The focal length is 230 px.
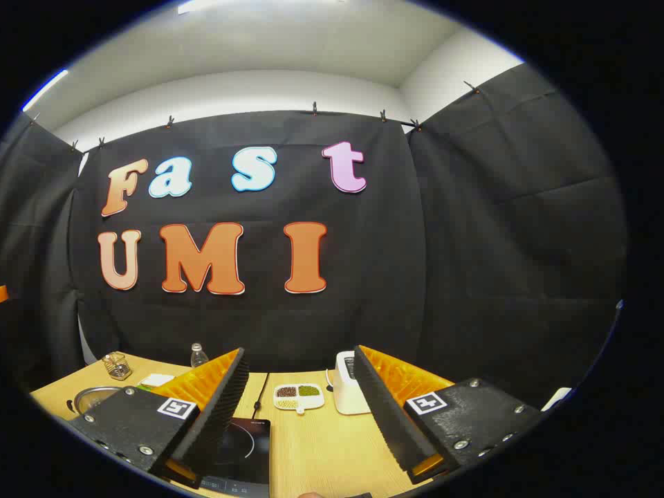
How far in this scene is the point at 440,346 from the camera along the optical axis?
78.8 cm

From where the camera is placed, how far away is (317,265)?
85.3cm

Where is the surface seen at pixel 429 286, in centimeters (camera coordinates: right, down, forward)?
(44.3, 18.5, 91.8)

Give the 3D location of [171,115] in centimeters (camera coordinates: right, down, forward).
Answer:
(-86.6, -89.8, 78.3)

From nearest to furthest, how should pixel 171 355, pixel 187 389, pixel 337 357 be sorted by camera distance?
pixel 187 389 → pixel 337 357 → pixel 171 355

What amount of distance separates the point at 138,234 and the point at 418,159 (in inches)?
54.27

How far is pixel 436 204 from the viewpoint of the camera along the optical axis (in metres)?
0.91

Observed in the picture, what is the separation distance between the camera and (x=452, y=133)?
74.6cm

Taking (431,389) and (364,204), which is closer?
(431,389)

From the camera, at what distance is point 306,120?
35.72 inches

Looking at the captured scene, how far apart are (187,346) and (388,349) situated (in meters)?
0.89

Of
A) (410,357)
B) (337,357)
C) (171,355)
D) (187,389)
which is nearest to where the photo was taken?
(187,389)

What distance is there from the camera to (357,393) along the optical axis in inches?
17.59

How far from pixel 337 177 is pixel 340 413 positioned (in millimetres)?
973

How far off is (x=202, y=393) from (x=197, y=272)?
80.6 centimetres

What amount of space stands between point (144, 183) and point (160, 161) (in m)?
0.14

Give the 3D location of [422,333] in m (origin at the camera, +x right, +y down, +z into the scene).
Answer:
(0.438, 0.433, 0.899)

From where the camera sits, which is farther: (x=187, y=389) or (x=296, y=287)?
(x=296, y=287)

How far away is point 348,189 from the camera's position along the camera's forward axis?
0.90 m

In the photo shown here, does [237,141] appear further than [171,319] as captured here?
Yes

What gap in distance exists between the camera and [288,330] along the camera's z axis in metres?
0.82

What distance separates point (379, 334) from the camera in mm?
885

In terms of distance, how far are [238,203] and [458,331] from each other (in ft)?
3.48
